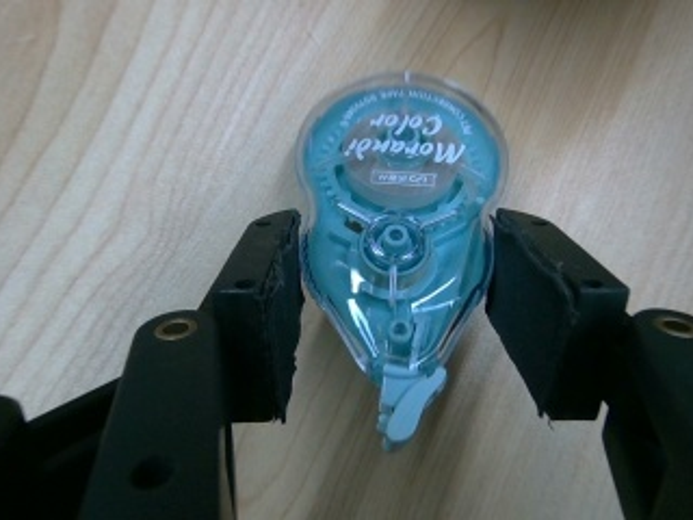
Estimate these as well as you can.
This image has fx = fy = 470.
[request] How far is the point at (626, 50) from me, looking through this camera (cm)?
[reply] 13.8
[request] how far the point at (425, 31) from the point at (388, 375)
[cm]
[reply] 10.8
[request] What depth does the camera see the point at (50, 375) at (cm)?
[reply] 12.1
[request] Which has the larger distance to the camera, the point at (388, 375) or the point at (425, 31)?
[reply] point at (425, 31)
[request] distance camera the point at (278, 232)
[cm]
[reply] 9.5
[request] What distance is the point at (548, 124) from the camera at (cm)?
[reply] 13.3
[request] Judging from the image, how far is the point at (548, 124) from the point at (278, 232) (cm)?
[reply] 8.8
